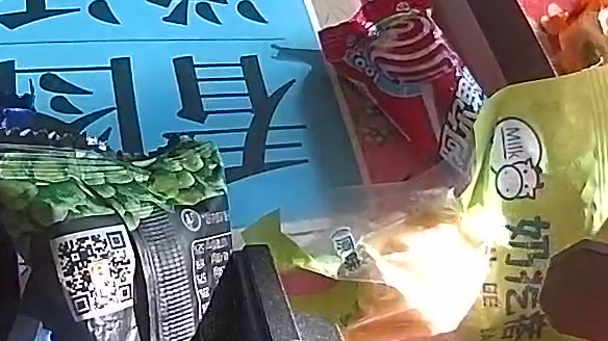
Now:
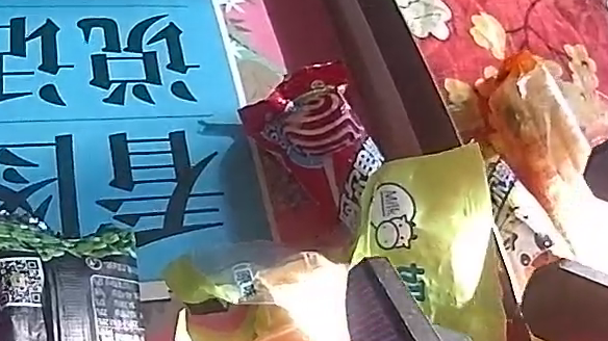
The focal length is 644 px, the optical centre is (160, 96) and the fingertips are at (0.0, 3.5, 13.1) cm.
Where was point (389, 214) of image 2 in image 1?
[512, 157]
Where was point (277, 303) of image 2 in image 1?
[384, 278]
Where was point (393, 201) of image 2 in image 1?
[516, 140]
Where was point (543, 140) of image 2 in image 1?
out of view
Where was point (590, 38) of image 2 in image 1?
out of view
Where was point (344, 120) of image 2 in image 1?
[437, 45]
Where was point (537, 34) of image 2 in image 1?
out of view
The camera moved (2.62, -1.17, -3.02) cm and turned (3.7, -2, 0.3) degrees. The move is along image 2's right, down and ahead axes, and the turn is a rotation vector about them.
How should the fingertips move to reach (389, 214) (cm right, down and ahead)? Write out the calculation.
Match in image 1: (512, 157)
Lens distortion: too large to triangulate
Estimated depth ≈ 16.5 cm
Right of the camera ≈ 6.2 cm
Down from the camera ≈ 3.2 cm
From the fingertips = (right, down, depth) − fingertips = (6.2, 3.2, 16.5) − (0.0, 3.5, 13.1) = (6.2, -0.3, 3.4) cm
Is that point where the fingertips would close? no
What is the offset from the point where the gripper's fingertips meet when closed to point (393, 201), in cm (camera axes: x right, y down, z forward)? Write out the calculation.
Match in image 1: (516, 140)
Lens distortion: too large to triangulate
Estimated depth ≈ 16.6 cm
Right of the camera ≈ 6.3 cm
Down from the camera ≈ 2.9 cm
From the fingertips = (right, down, depth) − fingertips = (6.3, 2.9, 16.6) − (0.0, 3.5, 13.1) = (6.3, -0.6, 3.5) cm
Is that point where the fingertips would close? no
